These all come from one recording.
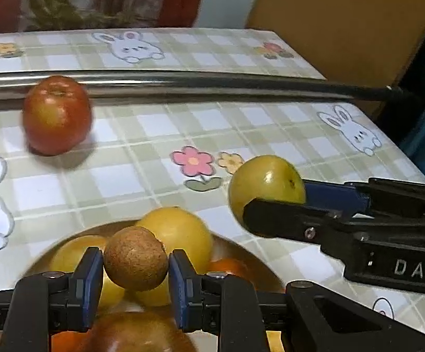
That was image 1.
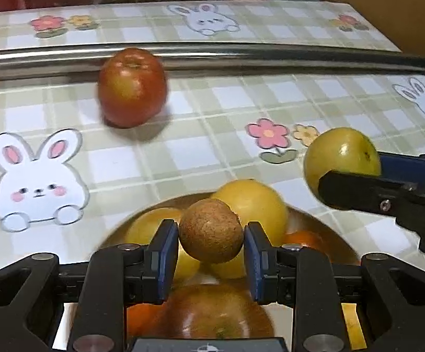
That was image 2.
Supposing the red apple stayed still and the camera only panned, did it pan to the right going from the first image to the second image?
no
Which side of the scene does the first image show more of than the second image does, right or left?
right
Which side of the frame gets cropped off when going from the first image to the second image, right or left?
right
